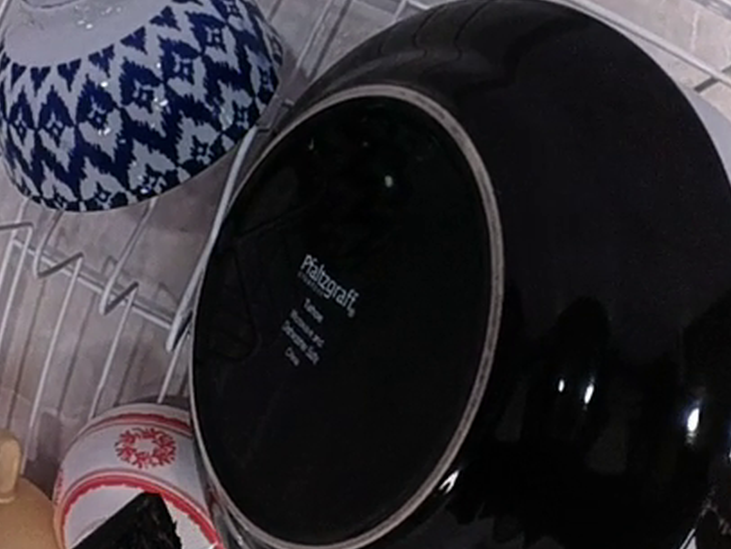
Prompt: For the red-patterned cup to switch to the other side of the gripper, must it move right or left in the camera's view?
Response: right

Prompt: Gripper's trailing side when heading for the red-patterned cup, camera view: right or left?
Response: right

Prompt: Would lifting the black plate at 481,305 straight up in the picture leave it on the right side of the image?
Response: yes

